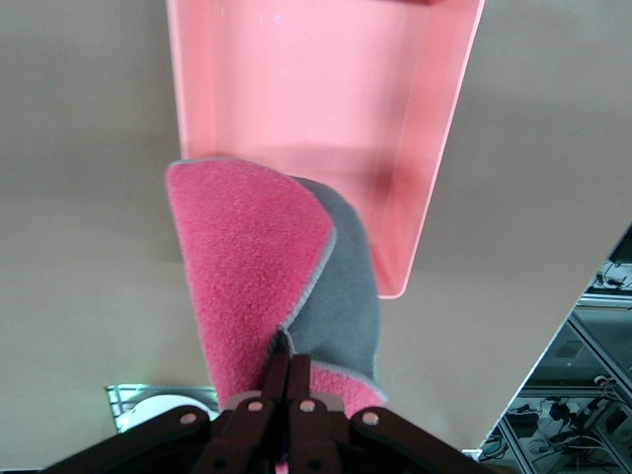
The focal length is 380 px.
### Please report the distance between the lens and the surface at (22, 372). Use cm. Just the number.
61.6

### Looking at this photo, what's the depth of the surface at (204, 282)? Use cm. Just the number.
18.6

### Range to the surface at (568, 52)? Use cm. Just the number.
41.7

### State how much farther from the camera the surface at (359, 108) is than the surface at (299, 186). Use cm. Just the number.
18.9

